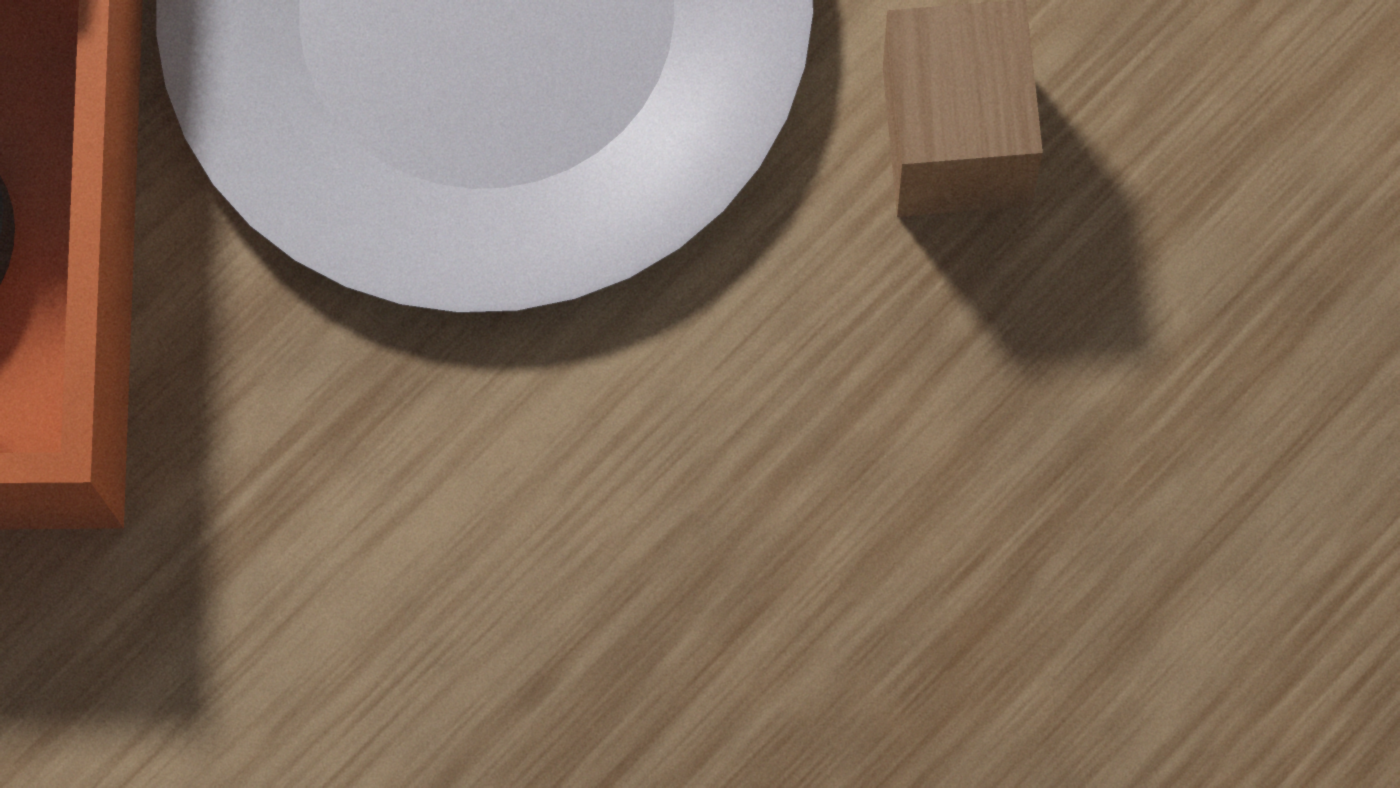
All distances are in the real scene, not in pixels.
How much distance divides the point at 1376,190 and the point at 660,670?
34.1 cm

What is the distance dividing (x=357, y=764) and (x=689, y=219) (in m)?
0.25

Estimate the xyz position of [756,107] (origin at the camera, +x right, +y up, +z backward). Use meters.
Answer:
(0.022, 0.113, -1.520)

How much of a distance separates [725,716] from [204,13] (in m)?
0.35

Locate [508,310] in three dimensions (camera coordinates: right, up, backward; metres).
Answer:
(-0.074, 0.032, -1.498)

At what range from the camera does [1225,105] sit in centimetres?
153.4

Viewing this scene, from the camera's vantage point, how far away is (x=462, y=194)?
1525 millimetres

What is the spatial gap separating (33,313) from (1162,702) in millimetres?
466

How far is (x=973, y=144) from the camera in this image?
1.46m

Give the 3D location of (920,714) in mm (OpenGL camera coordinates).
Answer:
(84, -122, -1472)

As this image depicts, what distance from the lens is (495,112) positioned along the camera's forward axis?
5.036ft

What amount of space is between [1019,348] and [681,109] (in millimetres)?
164

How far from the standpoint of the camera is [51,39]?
1.55 meters

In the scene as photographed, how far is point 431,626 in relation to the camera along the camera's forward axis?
1.49 metres

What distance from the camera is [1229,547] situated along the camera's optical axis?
1.49m

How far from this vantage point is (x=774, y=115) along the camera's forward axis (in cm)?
151.7

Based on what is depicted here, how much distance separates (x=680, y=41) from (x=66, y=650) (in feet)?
1.12

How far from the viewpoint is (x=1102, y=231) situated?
1521 mm
